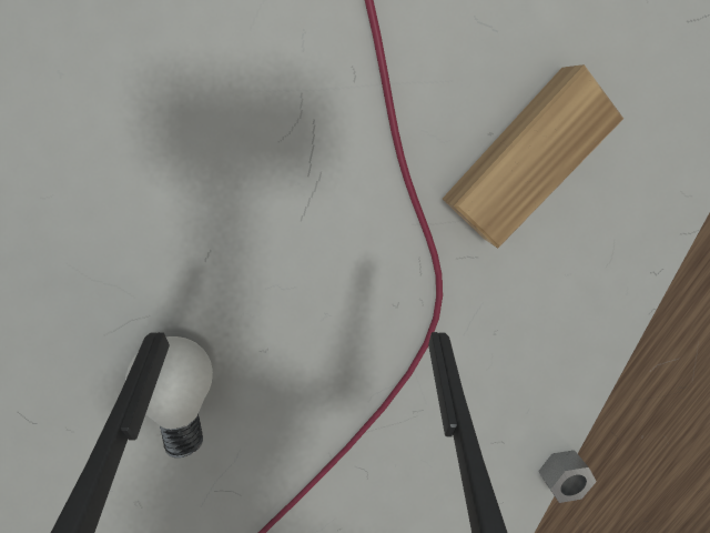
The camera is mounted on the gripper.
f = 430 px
Question: please estimate depth for the spot at pixel column 426, row 330
Answer in inches.
Answer: 8.4 inches, roughly.

Question: is the nut at pixel column 563, row 470 more distant from the lens than the block at pixel column 534, row 154
Reply YES or NO.
Answer: YES

Question: How far is the bulb at pixel column 181, row 395 from me, looking through this camera in inches?
Answer: Around 6.7 inches.

Question: Between the spot at pixel column 706, row 185 and the spot at pixel column 556, row 80, which is at greater depth?
Answer: The spot at pixel column 706, row 185.

Question: Which has the larger depth value, the spot at pixel column 195, row 24 or the spot at pixel column 132, row 473?
Answer: The spot at pixel column 132, row 473, it's more distant.

Question: Could you estimate how far the spot at pixel column 634, row 18 is from the camera in inches?
Answer: 6.9 inches.

